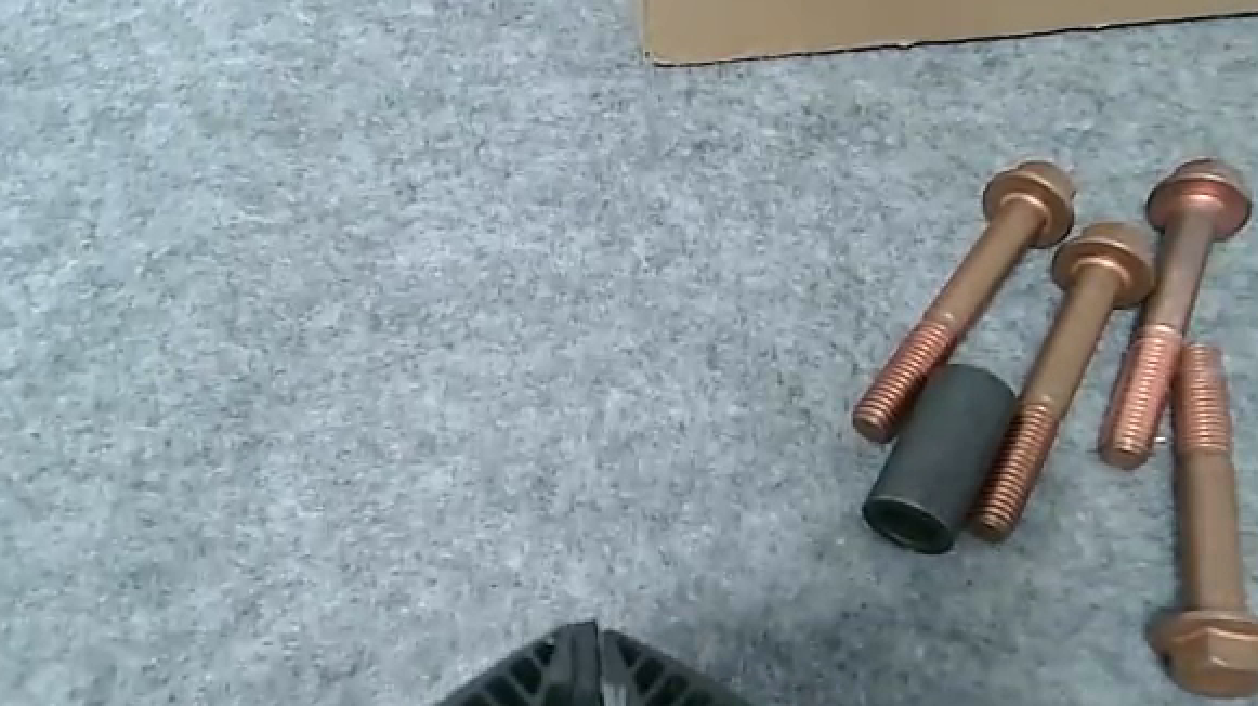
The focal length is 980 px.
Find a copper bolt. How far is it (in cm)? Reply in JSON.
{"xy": [1103, 267], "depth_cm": 20.4}
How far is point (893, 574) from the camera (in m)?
0.187
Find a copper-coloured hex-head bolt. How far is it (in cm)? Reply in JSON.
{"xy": [1031, 198], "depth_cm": 21.3}
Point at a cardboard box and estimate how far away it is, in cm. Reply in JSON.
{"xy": [709, 14], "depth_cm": 23.8}
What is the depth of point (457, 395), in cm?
20.6
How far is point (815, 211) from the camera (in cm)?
22.9
